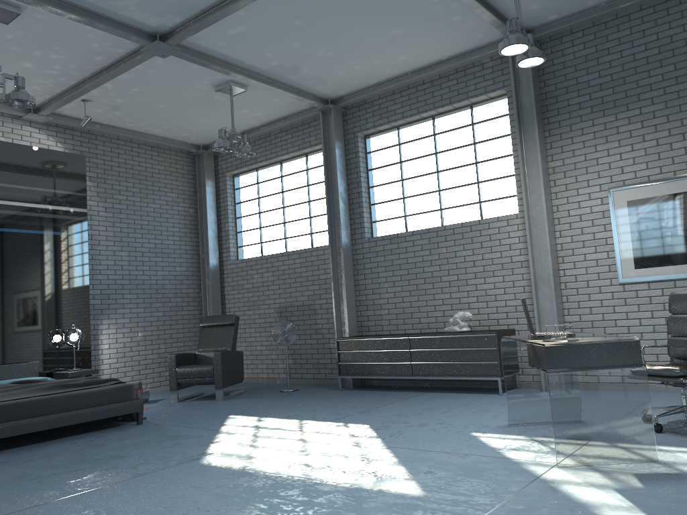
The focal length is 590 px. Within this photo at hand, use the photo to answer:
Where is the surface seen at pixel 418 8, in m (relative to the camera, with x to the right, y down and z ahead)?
(0.76, -2.52, 6.01)

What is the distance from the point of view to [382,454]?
412cm

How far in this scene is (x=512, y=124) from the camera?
6.97 m

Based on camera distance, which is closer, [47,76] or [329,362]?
[47,76]

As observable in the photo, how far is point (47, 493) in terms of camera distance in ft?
12.2

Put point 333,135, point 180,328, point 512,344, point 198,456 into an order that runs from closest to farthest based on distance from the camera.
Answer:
point 198,456, point 512,344, point 333,135, point 180,328

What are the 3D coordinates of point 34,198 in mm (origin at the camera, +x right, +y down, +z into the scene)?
(-4085, -776, 7867)

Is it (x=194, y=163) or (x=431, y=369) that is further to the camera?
(x=194, y=163)

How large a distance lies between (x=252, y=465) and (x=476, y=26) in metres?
5.07

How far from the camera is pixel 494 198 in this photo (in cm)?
729

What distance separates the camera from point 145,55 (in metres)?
6.37

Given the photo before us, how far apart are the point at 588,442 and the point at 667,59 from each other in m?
4.36

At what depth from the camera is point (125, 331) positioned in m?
8.84

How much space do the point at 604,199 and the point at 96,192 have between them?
6.84 meters

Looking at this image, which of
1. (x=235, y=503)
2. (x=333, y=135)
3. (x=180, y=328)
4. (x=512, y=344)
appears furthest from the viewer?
(x=180, y=328)

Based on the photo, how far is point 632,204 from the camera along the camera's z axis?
612 cm

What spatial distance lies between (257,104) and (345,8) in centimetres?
278

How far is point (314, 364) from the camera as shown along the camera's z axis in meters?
8.73

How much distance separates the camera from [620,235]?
20.3ft

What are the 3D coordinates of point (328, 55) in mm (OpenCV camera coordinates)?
(-176, -2361, 6944)

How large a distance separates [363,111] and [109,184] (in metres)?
3.94

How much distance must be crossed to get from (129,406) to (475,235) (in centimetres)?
433

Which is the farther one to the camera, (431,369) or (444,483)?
(431,369)
